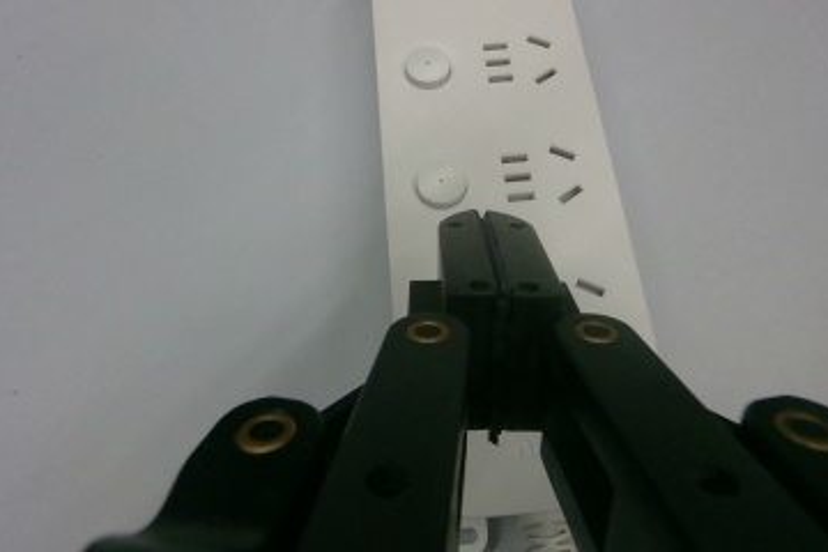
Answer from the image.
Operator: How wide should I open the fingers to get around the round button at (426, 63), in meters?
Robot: 0.014 meters
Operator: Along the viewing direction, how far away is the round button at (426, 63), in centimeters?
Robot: 16.1 centimeters
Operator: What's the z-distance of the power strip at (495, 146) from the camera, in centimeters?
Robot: 15.3 centimeters
